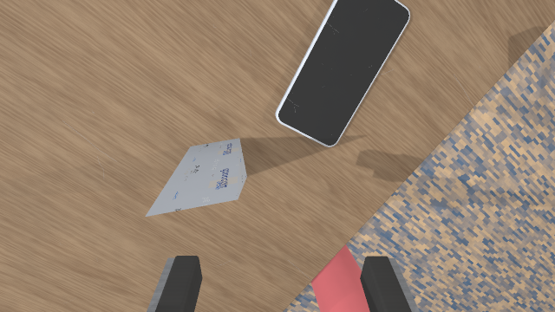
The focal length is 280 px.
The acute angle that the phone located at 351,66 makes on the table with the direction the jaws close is 63°.
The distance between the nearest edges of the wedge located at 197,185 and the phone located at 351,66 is 0.040 metres.
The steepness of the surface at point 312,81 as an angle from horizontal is 0°.
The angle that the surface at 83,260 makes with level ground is 0°.
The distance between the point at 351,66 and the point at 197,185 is 0.174 metres.
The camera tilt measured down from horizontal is 71°.
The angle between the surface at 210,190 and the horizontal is 90°.
